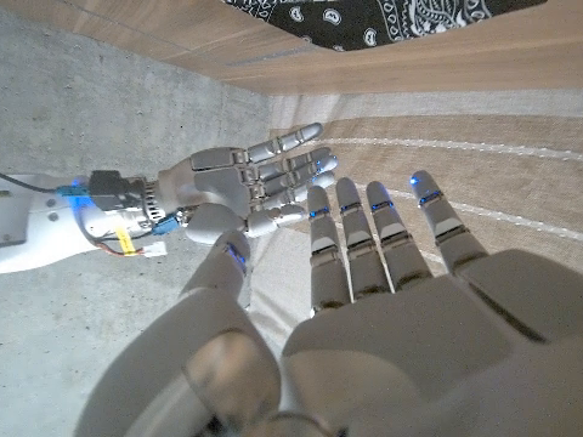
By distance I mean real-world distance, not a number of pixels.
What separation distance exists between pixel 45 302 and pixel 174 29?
0.710m

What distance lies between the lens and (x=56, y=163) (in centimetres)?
71.9

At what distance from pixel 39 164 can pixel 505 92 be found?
100.2 centimetres

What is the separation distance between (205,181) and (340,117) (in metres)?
0.537

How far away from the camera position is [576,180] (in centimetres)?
37.5

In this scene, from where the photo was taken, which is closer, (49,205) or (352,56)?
(49,205)

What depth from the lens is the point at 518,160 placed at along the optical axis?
432 millimetres

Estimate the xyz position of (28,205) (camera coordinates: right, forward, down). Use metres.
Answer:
(-0.252, 0.290, -0.011)

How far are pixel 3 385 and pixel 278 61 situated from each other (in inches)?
39.09

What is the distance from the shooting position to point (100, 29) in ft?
2.058

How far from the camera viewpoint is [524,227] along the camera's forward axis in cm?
42.6

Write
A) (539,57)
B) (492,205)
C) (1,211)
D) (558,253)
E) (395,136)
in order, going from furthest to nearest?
(395,136) → (492,205) → (558,253) → (539,57) → (1,211)

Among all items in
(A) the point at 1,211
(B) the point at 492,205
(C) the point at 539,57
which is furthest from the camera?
(B) the point at 492,205

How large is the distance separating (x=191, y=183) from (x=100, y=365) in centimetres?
85.1

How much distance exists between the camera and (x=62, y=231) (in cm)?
29.4

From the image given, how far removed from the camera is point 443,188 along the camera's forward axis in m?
0.530

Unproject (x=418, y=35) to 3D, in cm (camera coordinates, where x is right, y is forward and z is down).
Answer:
(12.4, 25.5, -16.3)

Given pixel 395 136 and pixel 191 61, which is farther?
pixel 191 61

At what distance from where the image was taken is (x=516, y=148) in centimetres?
43.4

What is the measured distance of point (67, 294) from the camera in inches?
31.10

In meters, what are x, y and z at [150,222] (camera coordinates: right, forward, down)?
(-0.147, 0.303, 0.005)

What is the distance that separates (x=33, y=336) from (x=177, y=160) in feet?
1.830
